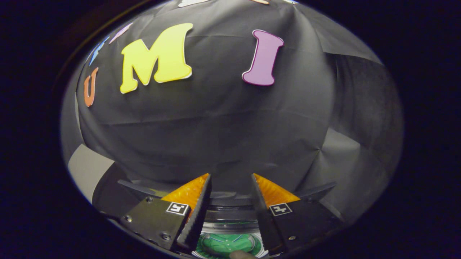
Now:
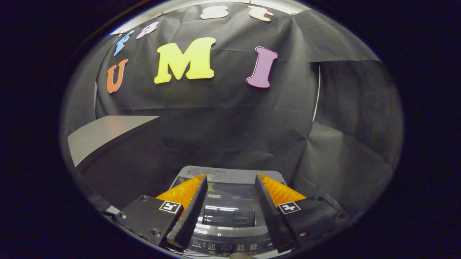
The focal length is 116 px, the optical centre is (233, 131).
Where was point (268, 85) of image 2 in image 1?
[271, 81]
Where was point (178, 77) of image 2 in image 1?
[145, 82]
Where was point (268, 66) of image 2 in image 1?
[271, 55]
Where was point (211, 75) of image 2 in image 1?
[189, 74]
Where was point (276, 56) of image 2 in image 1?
[281, 42]
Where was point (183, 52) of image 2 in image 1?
[149, 48]
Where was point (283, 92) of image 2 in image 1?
[292, 91]
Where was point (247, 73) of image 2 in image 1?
[243, 66]
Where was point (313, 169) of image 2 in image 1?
[321, 183]
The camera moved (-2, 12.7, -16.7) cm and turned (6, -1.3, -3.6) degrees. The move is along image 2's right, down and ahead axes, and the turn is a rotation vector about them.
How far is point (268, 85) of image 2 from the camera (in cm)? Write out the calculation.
Same point in image 1: (271, 81)
Lens distortion: too large to triangulate
Estimated depth ≈ 60.6 cm
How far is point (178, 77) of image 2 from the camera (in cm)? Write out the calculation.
Same point in image 1: (145, 82)
Lens distortion: too large to triangulate
Estimated depth ≈ 51.6 cm
